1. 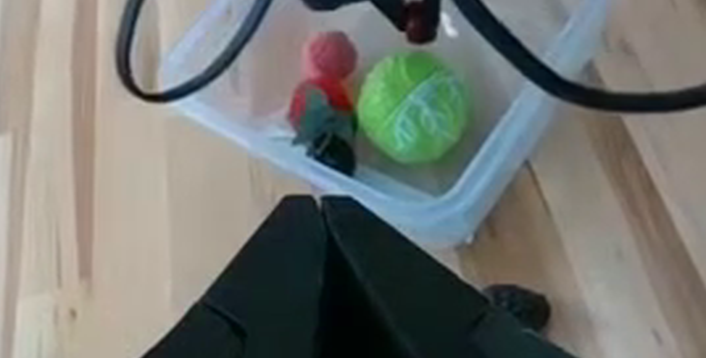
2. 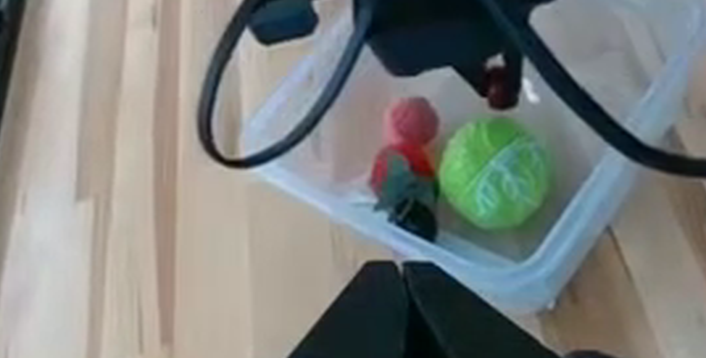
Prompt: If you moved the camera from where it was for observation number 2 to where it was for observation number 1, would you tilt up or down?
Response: down

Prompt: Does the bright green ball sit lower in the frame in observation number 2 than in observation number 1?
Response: yes

